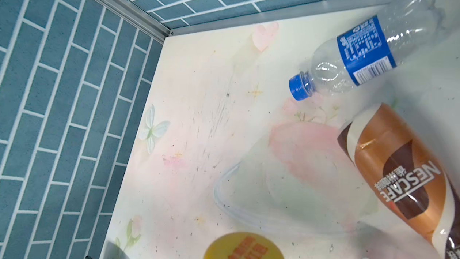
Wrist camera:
(1) Would the blue-labelled bottle seen at (356, 56) make it through a 4 cm-wide passage? Write 1 for yes and 0 for no.
Solution: 0
(2) Ranking the brown bottle seen at (402, 170) and the blue cap seen at (297, 82) by distance from the camera, which comes out farther?
Solution: The farther one is the blue cap.
(3) If I drew a straight line from the brown bottle seen at (402, 170) to the blue-labelled bottle seen at (356, 56), how long would it be?
Solution: About 11.8 cm.
